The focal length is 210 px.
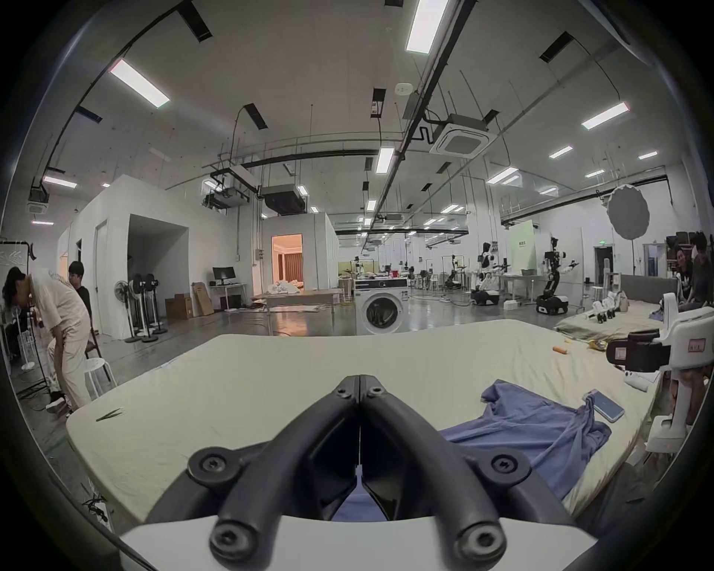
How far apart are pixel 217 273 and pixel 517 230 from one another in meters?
8.552

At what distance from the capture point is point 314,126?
5016mm

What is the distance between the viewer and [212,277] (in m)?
5.291

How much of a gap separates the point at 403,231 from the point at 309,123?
221.11 inches

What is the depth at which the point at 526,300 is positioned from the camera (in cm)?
450.1

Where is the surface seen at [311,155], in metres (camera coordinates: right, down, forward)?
(-1.106, -3.125, 4.353)

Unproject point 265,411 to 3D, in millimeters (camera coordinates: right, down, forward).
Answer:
(-255, 347, 480)

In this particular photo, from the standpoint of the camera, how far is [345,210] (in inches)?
362.22

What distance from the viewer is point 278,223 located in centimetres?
707.3

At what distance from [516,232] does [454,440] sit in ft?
20.790

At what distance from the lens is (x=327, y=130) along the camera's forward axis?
5264 mm

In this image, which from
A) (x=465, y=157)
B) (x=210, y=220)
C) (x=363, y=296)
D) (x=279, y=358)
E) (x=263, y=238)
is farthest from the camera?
(x=263, y=238)

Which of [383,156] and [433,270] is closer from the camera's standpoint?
[383,156]

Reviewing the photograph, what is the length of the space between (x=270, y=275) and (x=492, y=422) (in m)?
7.652

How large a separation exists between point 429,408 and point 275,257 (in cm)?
777.8

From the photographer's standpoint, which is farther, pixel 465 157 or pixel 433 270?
pixel 433 270

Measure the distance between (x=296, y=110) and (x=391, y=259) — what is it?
259.53 inches

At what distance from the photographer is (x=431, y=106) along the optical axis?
13.344ft

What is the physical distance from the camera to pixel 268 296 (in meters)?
2.177

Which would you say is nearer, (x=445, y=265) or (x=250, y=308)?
(x=250, y=308)

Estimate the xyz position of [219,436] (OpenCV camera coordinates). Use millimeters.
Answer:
(-326, 357, 343)

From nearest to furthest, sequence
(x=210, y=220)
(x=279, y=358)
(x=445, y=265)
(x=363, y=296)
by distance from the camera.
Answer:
(x=279, y=358) → (x=363, y=296) → (x=210, y=220) → (x=445, y=265)

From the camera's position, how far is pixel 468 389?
54.8 cm
